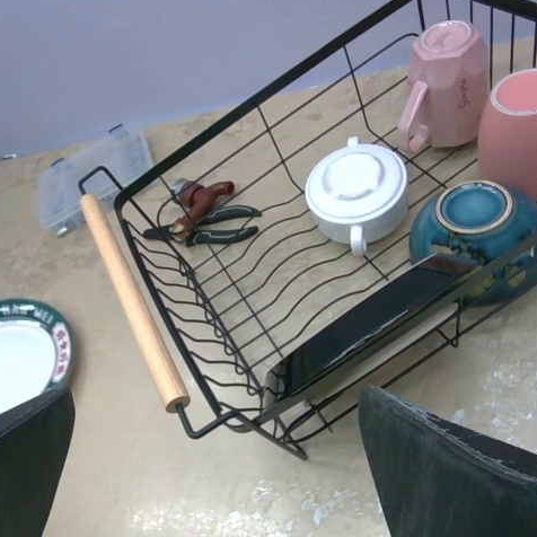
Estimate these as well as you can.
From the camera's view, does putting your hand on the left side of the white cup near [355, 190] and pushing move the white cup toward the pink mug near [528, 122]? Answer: yes
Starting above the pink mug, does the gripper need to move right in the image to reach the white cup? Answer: no
